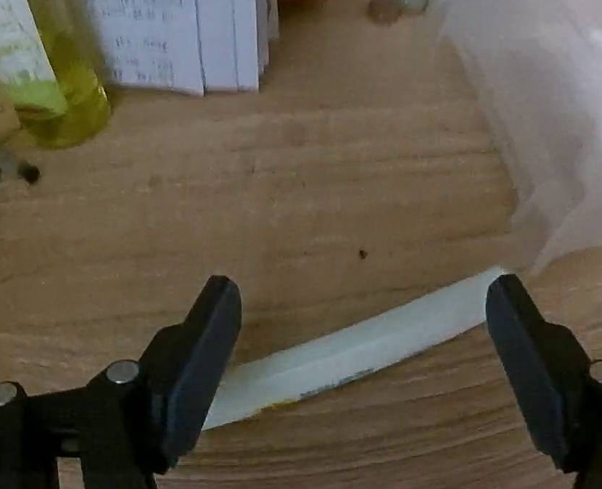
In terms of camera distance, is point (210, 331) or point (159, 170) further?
point (159, 170)

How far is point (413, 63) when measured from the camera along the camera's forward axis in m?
0.205

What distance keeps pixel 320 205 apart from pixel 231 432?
87mm

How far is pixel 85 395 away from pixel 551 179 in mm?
140

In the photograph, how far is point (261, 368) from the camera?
12.7 centimetres

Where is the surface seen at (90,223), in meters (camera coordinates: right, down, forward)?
(-0.085, -0.005, 0.166)

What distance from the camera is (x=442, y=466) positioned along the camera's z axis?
0.391 ft

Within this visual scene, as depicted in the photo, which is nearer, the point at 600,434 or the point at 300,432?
the point at 600,434

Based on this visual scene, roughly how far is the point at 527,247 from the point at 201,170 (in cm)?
12.9

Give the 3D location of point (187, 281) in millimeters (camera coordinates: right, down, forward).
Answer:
(-40, 14, 154)

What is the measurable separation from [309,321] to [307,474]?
0.163ft

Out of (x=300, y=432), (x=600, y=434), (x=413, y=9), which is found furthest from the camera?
(x=413, y=9)

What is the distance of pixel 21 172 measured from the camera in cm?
17.6

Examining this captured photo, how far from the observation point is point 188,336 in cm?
9.3

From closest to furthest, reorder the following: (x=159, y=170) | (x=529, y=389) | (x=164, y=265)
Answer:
(x=529, y=389)
(x=164, y=265)
(x=159, y=170)

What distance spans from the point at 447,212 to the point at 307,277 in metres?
0.059

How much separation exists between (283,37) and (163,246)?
12.9 cm

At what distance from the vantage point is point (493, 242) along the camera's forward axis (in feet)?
0.507

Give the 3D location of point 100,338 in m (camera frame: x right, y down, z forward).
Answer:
(-0.071, 0.035, 0.144)

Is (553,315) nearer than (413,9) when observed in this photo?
Yes

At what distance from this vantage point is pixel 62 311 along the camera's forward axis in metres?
0.149

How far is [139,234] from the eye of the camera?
0.163 m

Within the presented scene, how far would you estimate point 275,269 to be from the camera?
154mm
